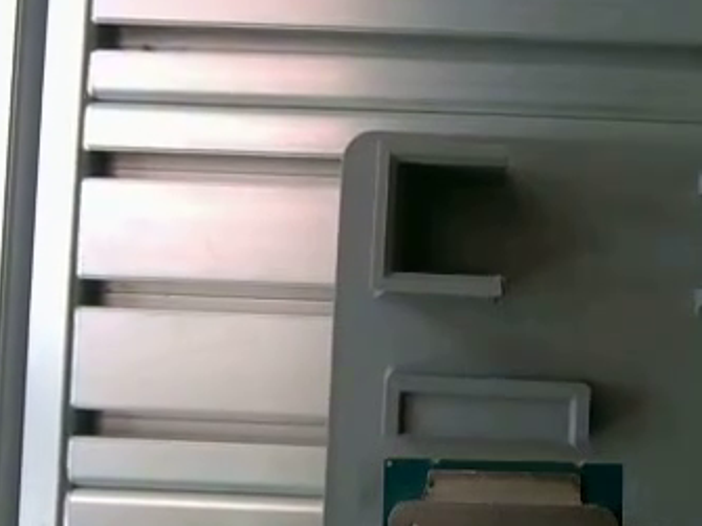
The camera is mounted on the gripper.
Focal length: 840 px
Between the point at (x=332, y=59) and the point at (x=235, y=51), how far is it? [cm]

3.1

Does the point at (x=332, y=59) fall at a range of less than 50 centimetres from the camera?

Yes.

Where along the depth axis is the point at (x=363, y=51), counting from the camera? [cm]

26.0

Work out how far the point at (x=363, y=51) is from the point at (x=210, y=455). [cm]

13.3

How far away from the viewer does the point at (x=45, y=298) sit? [cm]

26.9

So how far away from us is the point at (x=256, y=151) in this picture? [cm]

26.2

What's the camera's distance to the point at (x=235, y=51)? [cm]

26.5

